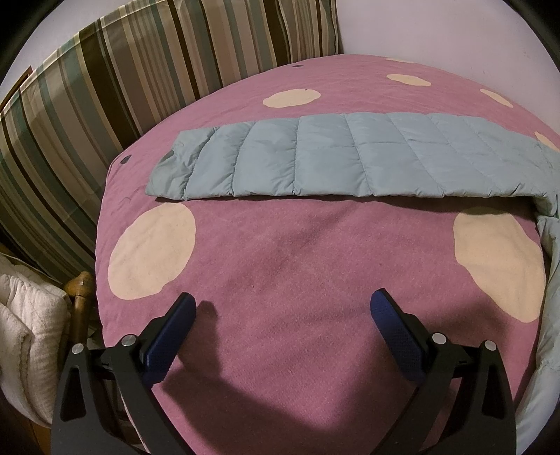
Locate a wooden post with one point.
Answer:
(81, 284)

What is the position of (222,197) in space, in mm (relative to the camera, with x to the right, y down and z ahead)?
(-50, -30, 169)

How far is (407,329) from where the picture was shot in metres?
0.068

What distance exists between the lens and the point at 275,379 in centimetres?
8.1

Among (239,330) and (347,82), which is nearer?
(239,330)

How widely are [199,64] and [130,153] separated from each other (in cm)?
32.7

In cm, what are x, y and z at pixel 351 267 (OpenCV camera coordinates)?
(3.7, 1.8, 11.3)

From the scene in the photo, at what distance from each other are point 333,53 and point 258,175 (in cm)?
94.0

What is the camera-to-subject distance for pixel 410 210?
0.127 meters

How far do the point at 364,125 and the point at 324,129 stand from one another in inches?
1.66

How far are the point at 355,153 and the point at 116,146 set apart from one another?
60.7 centimetres

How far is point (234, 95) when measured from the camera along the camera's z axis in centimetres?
41.8

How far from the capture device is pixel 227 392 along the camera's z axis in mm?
78

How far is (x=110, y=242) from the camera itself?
0.557ft

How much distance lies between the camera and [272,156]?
0.575 feet

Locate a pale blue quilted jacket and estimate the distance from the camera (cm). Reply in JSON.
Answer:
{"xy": [350, 158], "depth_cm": 15.7}

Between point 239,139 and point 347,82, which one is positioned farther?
point 347,82

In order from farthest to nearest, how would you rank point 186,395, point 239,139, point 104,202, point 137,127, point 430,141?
point 137,127, point 104,202, point 239,139, point 430,141, point 186,395

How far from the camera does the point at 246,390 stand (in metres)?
0.079
